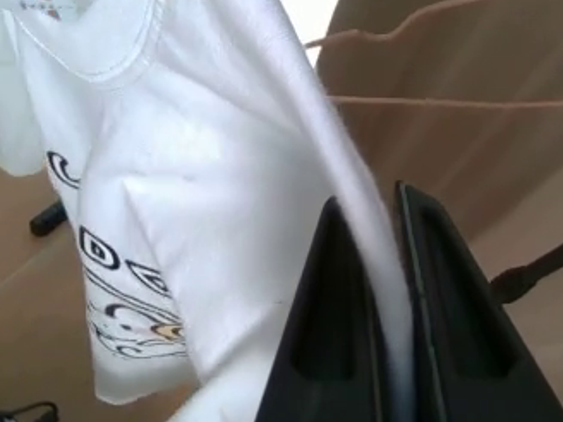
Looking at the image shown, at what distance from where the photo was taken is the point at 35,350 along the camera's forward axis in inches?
47.49

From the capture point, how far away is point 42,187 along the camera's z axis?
1352 mm

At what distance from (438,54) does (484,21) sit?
0.097 meters

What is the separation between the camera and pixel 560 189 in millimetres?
695

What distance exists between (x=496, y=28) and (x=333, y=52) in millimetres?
323

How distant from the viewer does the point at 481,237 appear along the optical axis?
2.922 feet

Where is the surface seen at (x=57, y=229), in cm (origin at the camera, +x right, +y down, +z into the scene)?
(-50.5, 4.2, 132.0)

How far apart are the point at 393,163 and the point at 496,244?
22.9 centimetres

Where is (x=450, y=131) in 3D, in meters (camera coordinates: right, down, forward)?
(0.255, -0.120, 0.813)

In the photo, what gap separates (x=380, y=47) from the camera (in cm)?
82.9

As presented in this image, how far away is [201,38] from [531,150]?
0.663 meters

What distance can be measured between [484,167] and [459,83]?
135 millimetres

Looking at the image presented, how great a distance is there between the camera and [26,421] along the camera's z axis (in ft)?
3.150

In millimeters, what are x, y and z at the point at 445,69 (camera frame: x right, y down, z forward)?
(227, -195, 750)

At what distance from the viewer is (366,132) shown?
98.5 centimetres

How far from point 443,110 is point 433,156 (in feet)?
0.322

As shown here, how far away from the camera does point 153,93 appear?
0.172 metres

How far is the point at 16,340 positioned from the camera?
120.8 cm
